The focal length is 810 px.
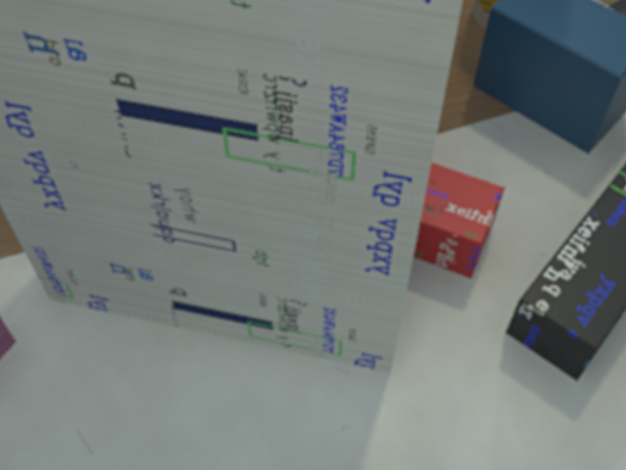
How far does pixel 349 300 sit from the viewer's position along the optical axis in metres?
0.378

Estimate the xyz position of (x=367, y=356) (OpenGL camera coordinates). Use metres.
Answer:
(0.028, -0.063, -0.422)

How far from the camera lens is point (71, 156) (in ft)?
1.097

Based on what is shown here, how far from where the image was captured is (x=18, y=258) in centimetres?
47.2

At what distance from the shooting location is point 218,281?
392 millimetres

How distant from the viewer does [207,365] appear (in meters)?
0.435

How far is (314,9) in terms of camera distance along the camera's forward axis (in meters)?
0.240

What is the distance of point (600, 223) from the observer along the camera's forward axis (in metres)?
0.441

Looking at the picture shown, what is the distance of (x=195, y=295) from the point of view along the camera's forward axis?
16.14 inches

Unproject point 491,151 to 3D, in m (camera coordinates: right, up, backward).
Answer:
(0.116, 0.054, -0.519)

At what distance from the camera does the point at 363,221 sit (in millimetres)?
324

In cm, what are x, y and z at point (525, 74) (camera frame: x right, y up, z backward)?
(13.5, 10.2, -50.8)
